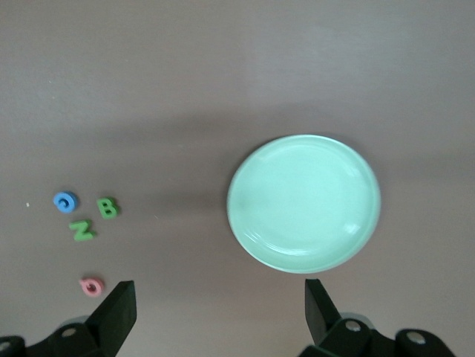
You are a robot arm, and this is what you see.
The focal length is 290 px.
Query: Measuring sideways from the green letter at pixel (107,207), which edge of the frame, right or left, could a ruler reach in the shortest distance?
Result: Left.
Query: Hit the green letter sideways toward the nearest side edge of the frame. Which way is that, left or right?
Result: Left.
